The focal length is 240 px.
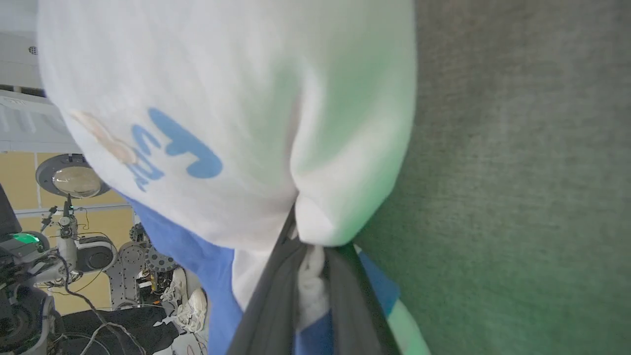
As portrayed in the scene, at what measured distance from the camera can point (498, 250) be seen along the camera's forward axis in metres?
0.078

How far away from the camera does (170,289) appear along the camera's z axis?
1324 millimetres

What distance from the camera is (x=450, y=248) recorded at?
8.6 cm

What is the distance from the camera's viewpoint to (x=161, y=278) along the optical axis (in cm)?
137.4

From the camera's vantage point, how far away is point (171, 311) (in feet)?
4.136

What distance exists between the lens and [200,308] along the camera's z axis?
1.112 meters

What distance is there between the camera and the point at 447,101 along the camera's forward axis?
0.068 metres

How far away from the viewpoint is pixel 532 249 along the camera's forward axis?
71 millimetres
